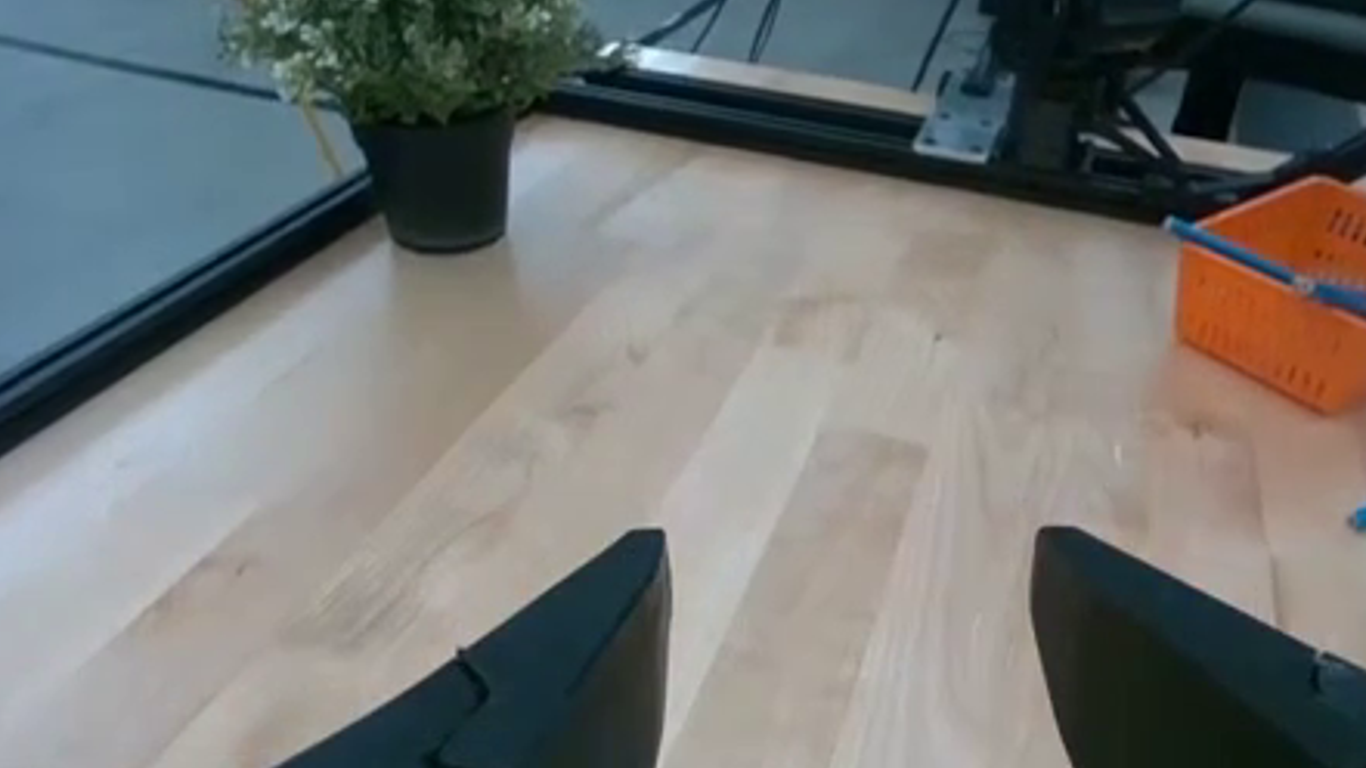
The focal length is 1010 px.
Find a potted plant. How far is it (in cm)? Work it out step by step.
Pixel: (407, 20)
Endpoints: (230, 46), (590, 46)
Size in the image = 590 - 230 = 360 px
Physical size ≈ 16.3 cm
Depth = focal length * physical size / size in the image = 1010 * 16.3 / 360 = 45.7 cm
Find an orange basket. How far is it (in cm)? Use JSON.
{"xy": [1352, 240], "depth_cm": 57.1}
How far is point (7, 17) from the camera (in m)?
3.472
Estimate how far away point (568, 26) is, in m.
0.484
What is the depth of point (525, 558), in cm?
36.9
